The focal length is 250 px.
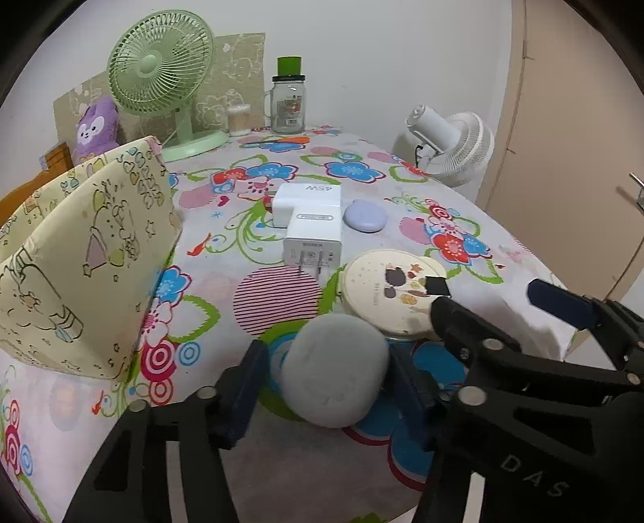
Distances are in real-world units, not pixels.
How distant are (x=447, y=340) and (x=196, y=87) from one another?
1.617 feet

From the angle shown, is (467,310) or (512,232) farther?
(512,232)

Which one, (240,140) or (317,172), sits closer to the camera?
(317,172)

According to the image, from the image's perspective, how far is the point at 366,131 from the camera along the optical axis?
0.678 m

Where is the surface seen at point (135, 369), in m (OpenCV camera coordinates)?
(-0.113, 0.053, 0.109)

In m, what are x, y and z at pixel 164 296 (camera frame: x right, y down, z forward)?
(-0.114, 0.011, 0.149)

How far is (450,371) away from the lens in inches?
4.73

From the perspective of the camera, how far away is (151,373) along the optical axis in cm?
11.0

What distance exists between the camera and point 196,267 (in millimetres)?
170

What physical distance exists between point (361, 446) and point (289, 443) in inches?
1.29

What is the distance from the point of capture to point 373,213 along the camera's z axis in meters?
0.215

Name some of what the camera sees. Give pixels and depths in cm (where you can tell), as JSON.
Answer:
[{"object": "purple plush", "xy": [96, 131]}, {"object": "yellow fabric box", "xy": [81, 257]}, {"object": "white oval case", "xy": [336, 369], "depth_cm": 9.7}, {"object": "round cream compact", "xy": [386, 295], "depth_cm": 14.8}, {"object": "cotton-swab pot", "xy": [239, 119], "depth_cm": 45.2}, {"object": "green desk fan", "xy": [160, 76]}]

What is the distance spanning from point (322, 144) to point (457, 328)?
1.382ft

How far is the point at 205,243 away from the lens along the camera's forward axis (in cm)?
19.1

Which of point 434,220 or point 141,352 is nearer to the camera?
point 141,352

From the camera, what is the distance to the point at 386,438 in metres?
0.097

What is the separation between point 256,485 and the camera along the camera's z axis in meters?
0.078

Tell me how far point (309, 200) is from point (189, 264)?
0.359ft
